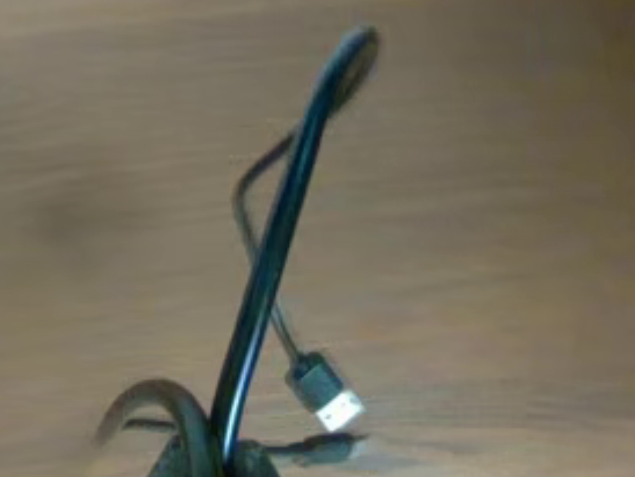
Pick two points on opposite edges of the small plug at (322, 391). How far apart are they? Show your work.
Actual size ~ 4.1 cm
Opposite edges: (297, 359), (347, 422)
Apparent size = sqrt((347 - 297)**2 + (422 - 359)**2) = 80 px
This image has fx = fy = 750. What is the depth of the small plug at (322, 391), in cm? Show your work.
Depth = focal length * actual size / apparent size = 750 * 4.1 / 80 = 38.4 cm
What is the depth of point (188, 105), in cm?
43.7
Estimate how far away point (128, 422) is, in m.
0.377
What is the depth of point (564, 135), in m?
0.459
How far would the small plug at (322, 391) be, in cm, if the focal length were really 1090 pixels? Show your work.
Depth = focal length * actual size / apparent size = 1090 * 4.1 / 80 = 55.9 cm
